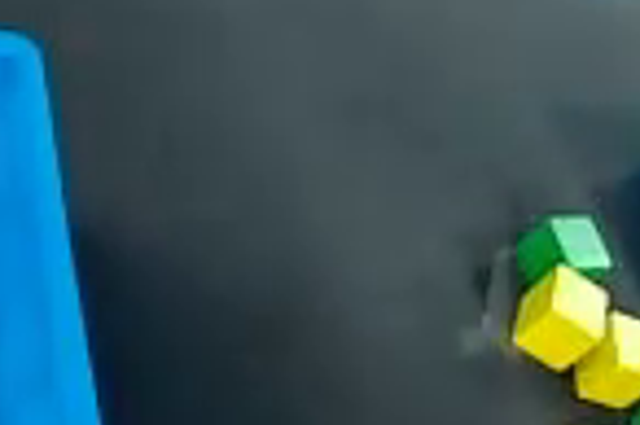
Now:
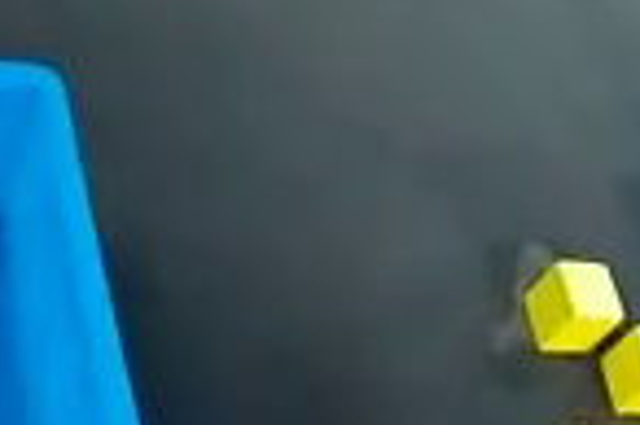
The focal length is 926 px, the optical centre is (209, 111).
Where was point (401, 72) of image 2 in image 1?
[386, 65]
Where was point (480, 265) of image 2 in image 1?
[455, 265]
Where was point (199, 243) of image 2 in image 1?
[172, 226]
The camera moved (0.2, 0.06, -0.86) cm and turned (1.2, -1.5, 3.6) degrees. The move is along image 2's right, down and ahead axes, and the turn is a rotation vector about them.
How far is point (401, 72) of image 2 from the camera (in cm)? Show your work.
In image 1: (386, 65)
Lens distortion: small
Without the rotation = (386, 65) rotated by (-1.2, 1.5, -3.6) degrees = (408, 72)
Disparity in x = 408 - 401 = 7 px, too small to triangulate
Estimated depth ≈ 49.4 cm
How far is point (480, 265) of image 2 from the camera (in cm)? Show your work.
In image 1: (455, 265)
Lens distortion: too large to triangulate
Estimated depth ≈ 41.2 cm
